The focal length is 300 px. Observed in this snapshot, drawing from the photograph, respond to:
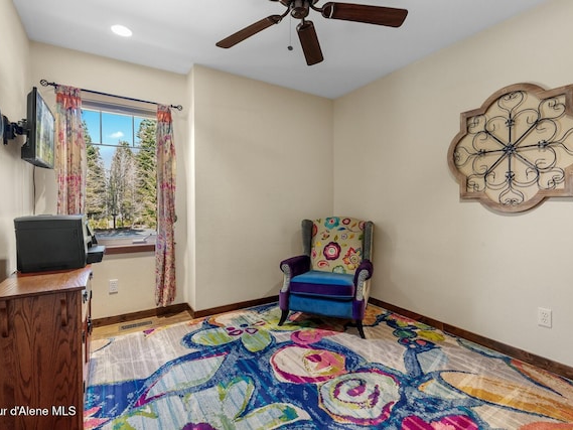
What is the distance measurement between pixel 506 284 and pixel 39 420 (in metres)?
3.11

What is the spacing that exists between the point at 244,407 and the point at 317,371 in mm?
602

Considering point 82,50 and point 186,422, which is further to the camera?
point 82,50

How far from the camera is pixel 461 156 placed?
265 centimetres

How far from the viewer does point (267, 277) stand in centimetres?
369

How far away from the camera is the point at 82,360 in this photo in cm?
154

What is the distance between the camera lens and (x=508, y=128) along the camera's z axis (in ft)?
7.65

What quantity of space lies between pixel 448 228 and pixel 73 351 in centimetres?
293

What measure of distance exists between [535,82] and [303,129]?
94.3 inches

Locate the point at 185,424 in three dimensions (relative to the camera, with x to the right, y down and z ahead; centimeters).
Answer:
(-55, 116, 167)

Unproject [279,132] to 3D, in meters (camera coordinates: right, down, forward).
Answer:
(-0.08, -1.03, 3.74)

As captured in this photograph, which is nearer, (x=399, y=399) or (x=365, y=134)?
(x=399, y=399)

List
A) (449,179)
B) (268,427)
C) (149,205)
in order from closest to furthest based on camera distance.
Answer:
(268,427) → (449,179) → (149,205)

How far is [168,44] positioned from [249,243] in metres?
2.15

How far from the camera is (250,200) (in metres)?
3.55

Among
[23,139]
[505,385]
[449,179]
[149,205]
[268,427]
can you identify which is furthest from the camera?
[149,205]

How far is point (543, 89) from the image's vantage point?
212 cm

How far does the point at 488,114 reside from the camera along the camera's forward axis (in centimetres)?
245

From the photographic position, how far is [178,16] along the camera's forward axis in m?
2.37

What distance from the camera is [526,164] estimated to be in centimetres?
223

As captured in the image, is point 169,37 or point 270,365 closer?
point 270,365

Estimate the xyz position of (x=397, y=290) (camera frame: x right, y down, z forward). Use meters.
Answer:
(1.24, 0.84, 3.29)

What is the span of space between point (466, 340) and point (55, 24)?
4.37 m
